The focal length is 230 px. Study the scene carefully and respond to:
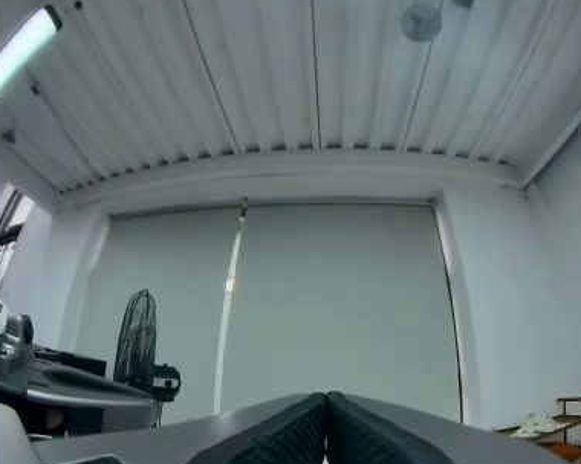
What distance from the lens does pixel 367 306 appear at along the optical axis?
1698 millimetres

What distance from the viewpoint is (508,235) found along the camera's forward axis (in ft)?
5.272

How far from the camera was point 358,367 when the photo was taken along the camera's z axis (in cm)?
145.8

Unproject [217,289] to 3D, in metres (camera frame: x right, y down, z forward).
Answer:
(-0.647, 0.487, 1.978)

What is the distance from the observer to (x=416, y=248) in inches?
75.16

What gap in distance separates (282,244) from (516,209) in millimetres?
2412

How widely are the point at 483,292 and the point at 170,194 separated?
315.8 centimetres

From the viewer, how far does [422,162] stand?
2.027m

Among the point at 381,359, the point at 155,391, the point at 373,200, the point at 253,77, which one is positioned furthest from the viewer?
the point at 373,200

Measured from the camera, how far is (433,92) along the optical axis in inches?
62.57

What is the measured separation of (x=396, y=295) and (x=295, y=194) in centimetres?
137.4

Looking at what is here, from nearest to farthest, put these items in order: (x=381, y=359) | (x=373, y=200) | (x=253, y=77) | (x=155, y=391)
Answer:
(x=155, y=391), (x=381, y=359), (x=253, y=77), (x=373, y=200)

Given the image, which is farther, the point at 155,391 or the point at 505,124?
the point at 505,124

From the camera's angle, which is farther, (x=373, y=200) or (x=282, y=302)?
(x=373, y=200)

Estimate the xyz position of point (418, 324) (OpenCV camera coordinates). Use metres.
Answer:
(1.003, 0.709, 1.549)

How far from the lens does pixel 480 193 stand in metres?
1.903

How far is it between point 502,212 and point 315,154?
6.335ft

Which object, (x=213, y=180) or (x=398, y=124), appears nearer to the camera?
(x=398, y=124)

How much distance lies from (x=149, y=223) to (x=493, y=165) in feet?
12.725

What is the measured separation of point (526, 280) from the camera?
1356 millimetres

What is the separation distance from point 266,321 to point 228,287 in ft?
1.536

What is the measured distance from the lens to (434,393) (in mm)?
1244

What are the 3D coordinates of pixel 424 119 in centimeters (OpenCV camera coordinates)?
(114.6, -105.1, 181.8)
